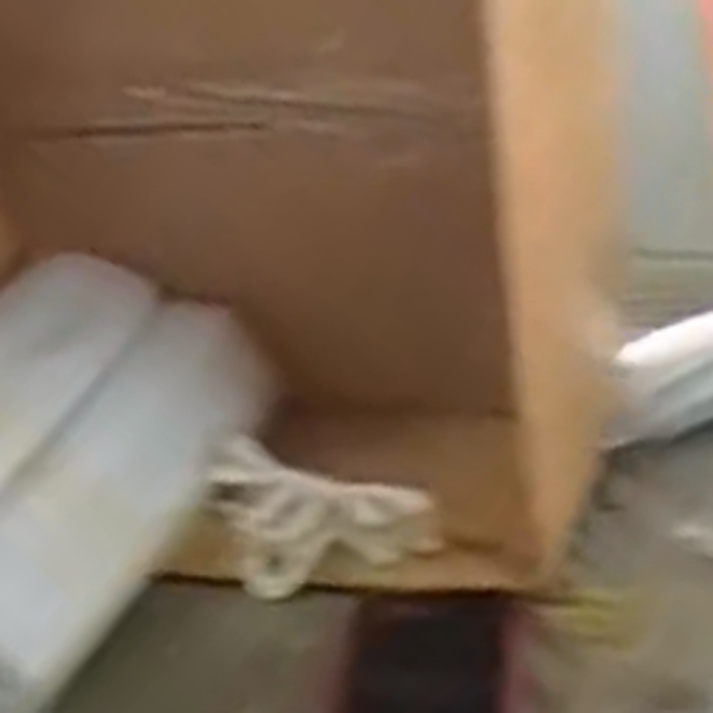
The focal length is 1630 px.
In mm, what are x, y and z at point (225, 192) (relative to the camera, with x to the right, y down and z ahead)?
(-70, -88, 872)

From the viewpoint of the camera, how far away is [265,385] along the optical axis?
0.90m

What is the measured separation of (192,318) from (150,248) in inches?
1.72

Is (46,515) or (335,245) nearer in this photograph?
(46,515)

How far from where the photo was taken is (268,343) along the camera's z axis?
2.927 feet

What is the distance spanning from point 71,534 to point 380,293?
8.51 inches

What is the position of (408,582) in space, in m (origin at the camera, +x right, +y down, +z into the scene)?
(0.024, 0.106, 0.768)

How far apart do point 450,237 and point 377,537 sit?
19.2cm

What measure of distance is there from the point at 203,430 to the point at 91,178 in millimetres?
154

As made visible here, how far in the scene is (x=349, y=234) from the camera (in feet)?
2.89

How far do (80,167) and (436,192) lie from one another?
0.19 metres

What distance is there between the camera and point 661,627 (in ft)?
2.32

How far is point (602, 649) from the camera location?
2.335ft

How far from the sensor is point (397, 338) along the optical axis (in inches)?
35.10

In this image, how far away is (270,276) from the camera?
88.4cm

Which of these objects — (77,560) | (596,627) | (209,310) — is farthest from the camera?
(209,310)

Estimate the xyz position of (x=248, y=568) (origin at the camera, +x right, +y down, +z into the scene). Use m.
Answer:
(-0.051, 0.101, 0.774)

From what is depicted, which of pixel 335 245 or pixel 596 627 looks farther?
pixel 335 245

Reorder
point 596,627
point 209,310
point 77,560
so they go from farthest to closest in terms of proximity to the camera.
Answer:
point 209,310 → point 77,560 → point 596,627

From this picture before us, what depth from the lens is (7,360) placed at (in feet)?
2.63

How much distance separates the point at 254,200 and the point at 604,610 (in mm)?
297

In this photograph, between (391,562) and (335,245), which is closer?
(391,562)

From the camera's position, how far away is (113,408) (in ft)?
2.71
